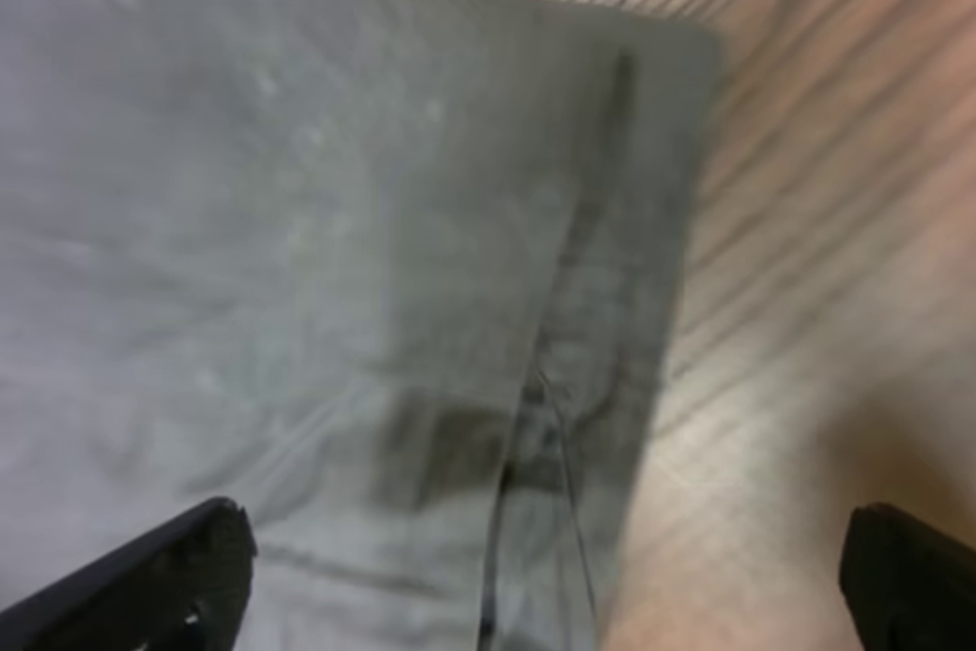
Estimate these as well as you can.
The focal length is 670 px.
1. The grey cloth at [292, 180] sideways from the fingers: how far? Answer in metres.
left 0.066 meters
2. Robot, how far up or down in your own frame do you need to shift to line up with the grey cloth at [292, 180]? Answer in metres.
up 0.025 meters
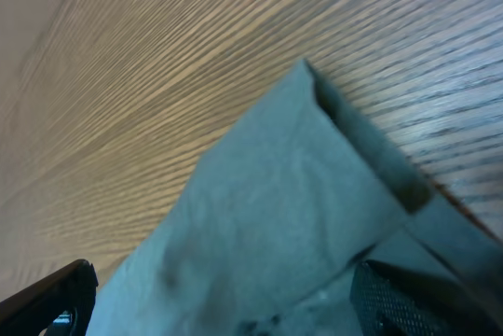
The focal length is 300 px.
3. The cloth at [305, 200] sideways from the fingers: how far? Answer in metres.
right 0.030 meters
4. Robot, how far up or down in your own frame do you need to shift to line up with the cloth at [305, 200]? Answer in metres.
up 0.014 meters
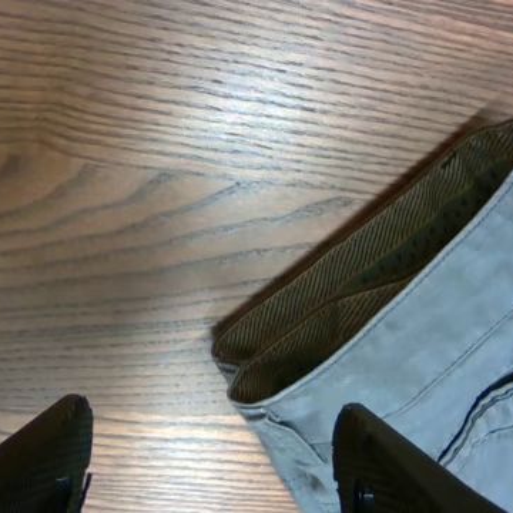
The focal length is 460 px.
5. The grey cloth at [469, 321] sideways from the fingers: how far? Answer in metres.
right 0.121 meters
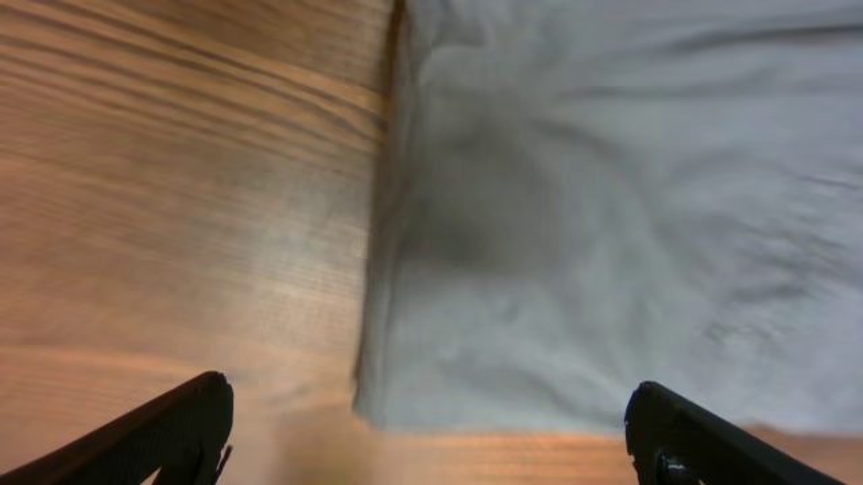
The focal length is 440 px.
6. The grey cloth at [618, 237] sideways from the fingers: how far? Answer in metres.
right 0.086 meters
